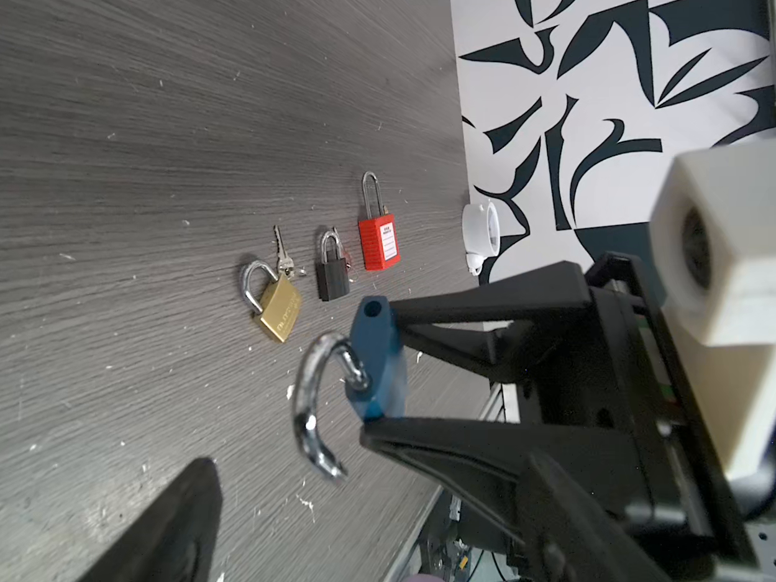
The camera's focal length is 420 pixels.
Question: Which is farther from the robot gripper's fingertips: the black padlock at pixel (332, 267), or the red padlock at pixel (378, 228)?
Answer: the red padlock

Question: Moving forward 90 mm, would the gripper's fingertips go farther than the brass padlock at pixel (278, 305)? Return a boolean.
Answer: false

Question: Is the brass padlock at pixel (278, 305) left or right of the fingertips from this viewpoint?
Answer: left

